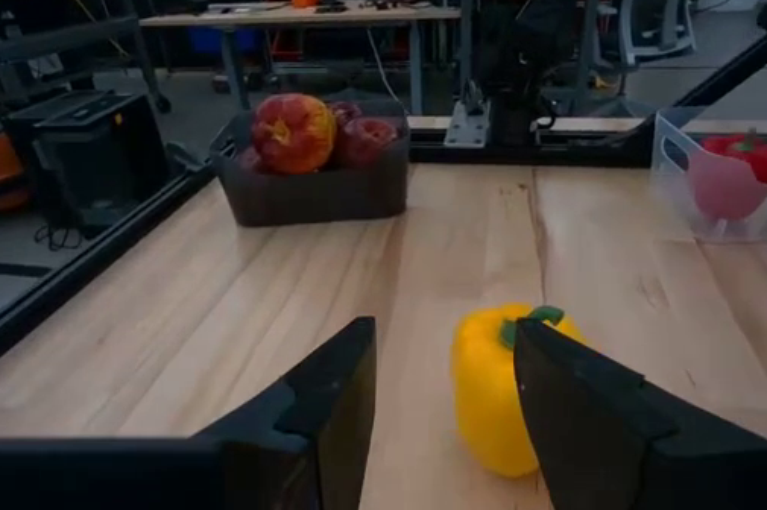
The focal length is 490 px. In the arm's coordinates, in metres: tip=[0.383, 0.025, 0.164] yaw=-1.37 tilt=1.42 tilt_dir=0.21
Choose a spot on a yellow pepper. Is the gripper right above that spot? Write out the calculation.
Yellow pepper: at (503, 390)
Where the gripper would land: below the picture
Offset right in the picture: about 0.028 m
Offset up in the picture: about 0.074 m
Picture right, in the arm's axes = (cos(yaw), sin(yaw)) = (cos(-1.37), sin(-1.37)) = (0.199, -0.980)
Picture up, in the arm's axes = (-sin(yaw), cos(yaw)) = (0.980, 0.199)
Move = offset right * picture right + offset up * picture up = 0.028 * (0.199, -0.980) + 0.074 * (0.980, 0.199) = (0.078, -0.013) m
New position = tip + move = (0.383, 0.025) + (0.078, -0.013) = (0.461, 0.012) m
Length of the move = sqrt(0.078^2 + (-0.013)^2) = 0.079 m
Lined up (within 0.02 m)? 0.079 >= 0.02, so no
